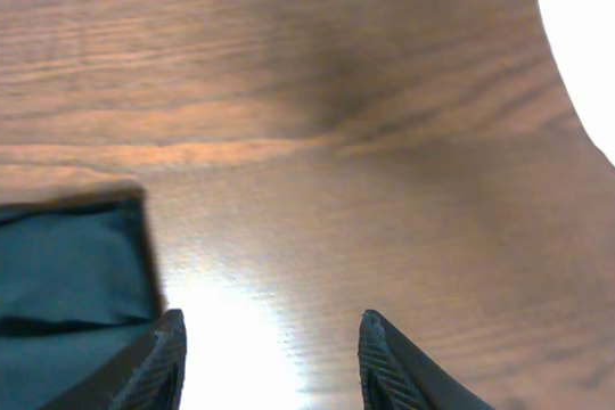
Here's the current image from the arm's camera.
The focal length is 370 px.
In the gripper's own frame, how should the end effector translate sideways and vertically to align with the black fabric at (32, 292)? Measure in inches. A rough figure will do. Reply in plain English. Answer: In the gripper's own frame, pointing the fingers straight at the black fabric at (32, 292) calls for a shift of 6 in left and 3 in down.
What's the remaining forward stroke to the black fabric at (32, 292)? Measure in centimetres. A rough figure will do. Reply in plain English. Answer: Projected onto the approach axis, the distance from the fingertips to the black fabric at (32, 292) comes to 13 cm.
